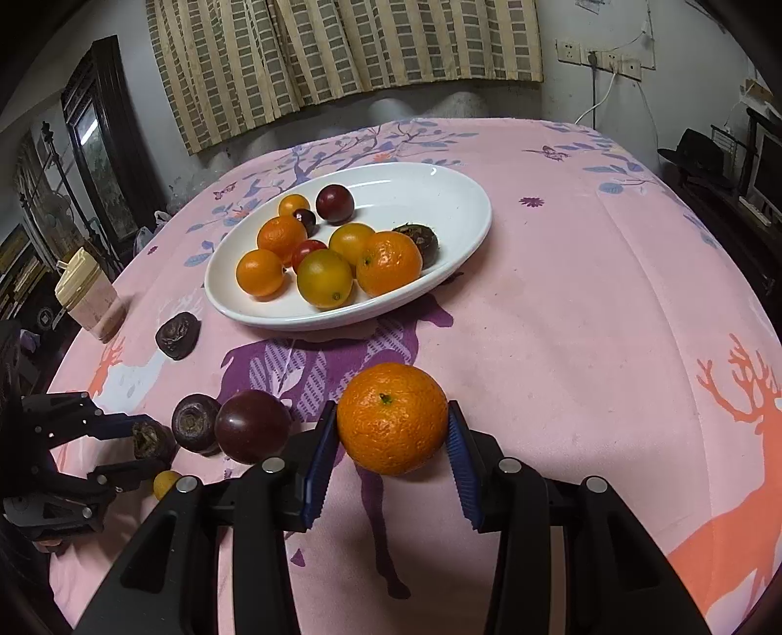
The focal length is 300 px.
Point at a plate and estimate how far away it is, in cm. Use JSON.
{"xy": [392, 195], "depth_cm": 30.5}
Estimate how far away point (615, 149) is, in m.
0.327
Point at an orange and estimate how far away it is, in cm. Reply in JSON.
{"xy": [392, 409], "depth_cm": 10.0}
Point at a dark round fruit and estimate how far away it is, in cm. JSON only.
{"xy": [253, 424], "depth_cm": 12.8}
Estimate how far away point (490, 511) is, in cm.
6.4
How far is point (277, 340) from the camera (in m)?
0.198
